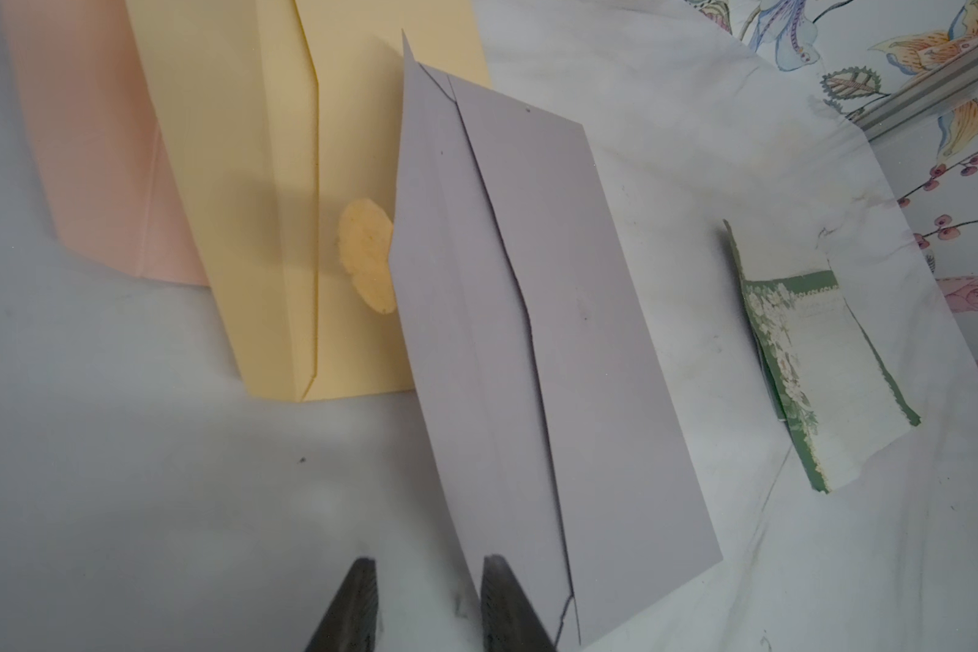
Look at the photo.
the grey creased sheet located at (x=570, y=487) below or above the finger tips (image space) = above
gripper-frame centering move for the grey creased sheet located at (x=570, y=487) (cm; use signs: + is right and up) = (5.0, -2.2)
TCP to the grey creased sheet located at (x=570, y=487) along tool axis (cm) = 5.0
